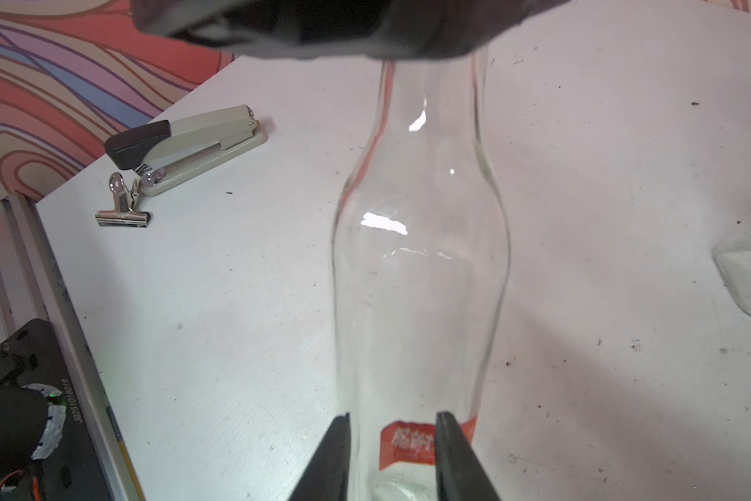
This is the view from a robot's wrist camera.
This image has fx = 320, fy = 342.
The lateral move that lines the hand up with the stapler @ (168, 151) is 24.2 cm left.
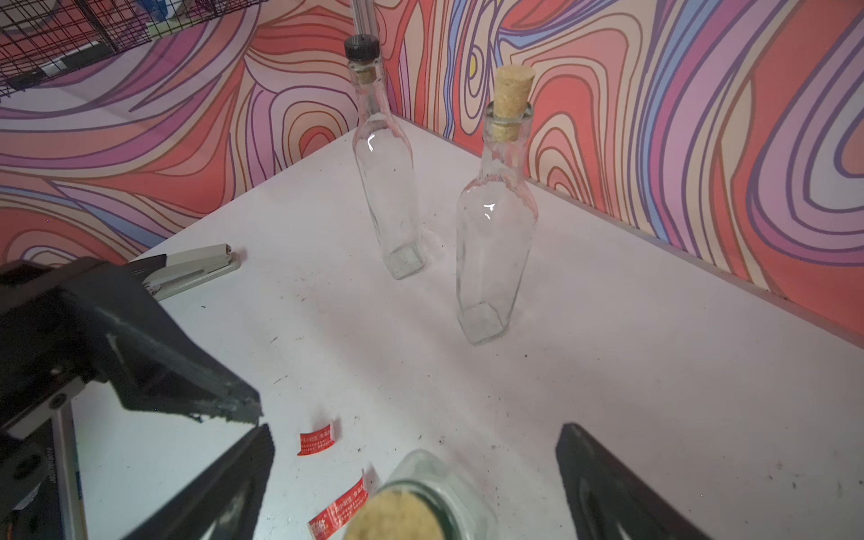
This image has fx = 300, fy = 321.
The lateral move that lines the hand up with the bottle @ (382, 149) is 3.7 cm left.
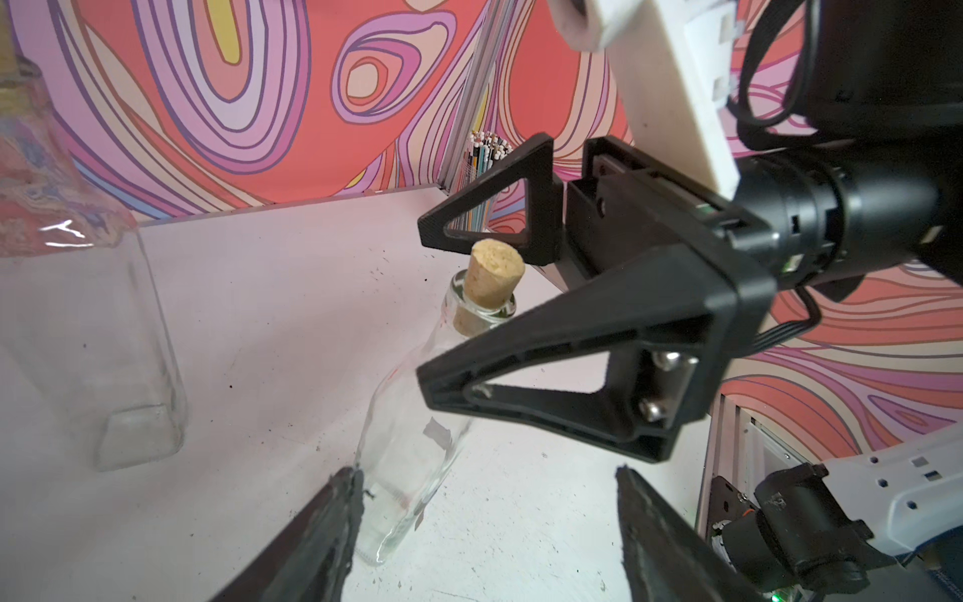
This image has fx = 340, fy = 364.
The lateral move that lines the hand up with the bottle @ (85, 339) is 21.3 cm left.
